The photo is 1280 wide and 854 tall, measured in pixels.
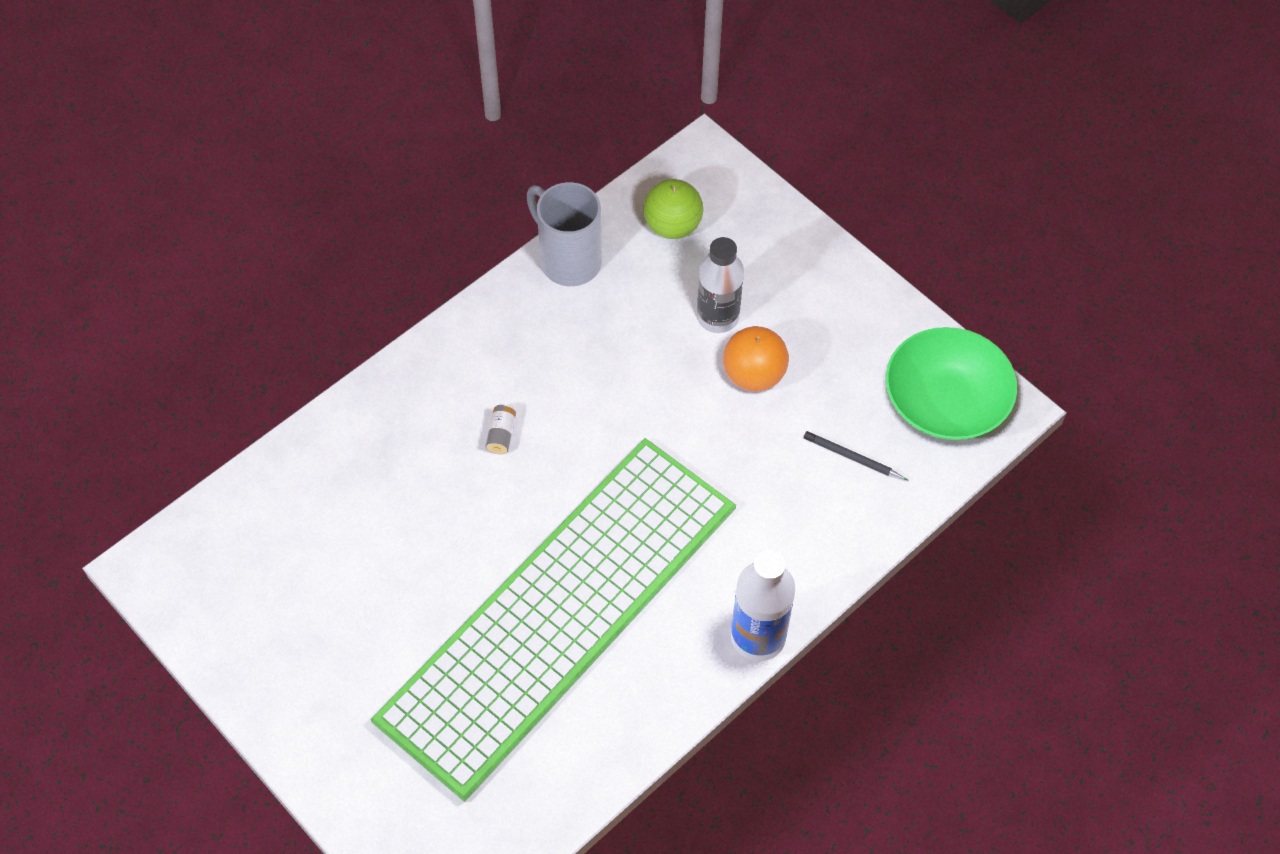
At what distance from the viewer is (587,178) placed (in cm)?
308.2

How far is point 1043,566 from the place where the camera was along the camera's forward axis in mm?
2720

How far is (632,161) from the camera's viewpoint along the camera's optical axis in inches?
122.10

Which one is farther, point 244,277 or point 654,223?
point 244,277

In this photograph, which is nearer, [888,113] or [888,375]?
[888,375]

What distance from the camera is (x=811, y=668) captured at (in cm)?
263.5

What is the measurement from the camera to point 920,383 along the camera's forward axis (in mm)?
2051

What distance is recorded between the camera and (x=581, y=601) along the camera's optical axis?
1.902 metres

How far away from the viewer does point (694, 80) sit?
10.475ft

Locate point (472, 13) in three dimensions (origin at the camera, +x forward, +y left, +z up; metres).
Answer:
(3.269, 0.304, 0.749)

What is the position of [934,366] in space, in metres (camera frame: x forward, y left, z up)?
(2.059, -0.336, 0.069)

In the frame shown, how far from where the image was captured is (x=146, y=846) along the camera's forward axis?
2497mm

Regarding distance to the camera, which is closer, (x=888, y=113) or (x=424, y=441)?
(x=424, y=441)

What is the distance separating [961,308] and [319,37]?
1245 mm

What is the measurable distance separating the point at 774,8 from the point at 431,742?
6.134 ft

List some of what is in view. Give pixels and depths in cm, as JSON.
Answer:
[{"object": "pen", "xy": [852, 455], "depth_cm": 199.8}, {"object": "keyboard", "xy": [552, 618], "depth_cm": 188.8}]

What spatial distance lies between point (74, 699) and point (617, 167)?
4.083 feet

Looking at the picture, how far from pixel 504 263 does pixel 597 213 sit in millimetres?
153
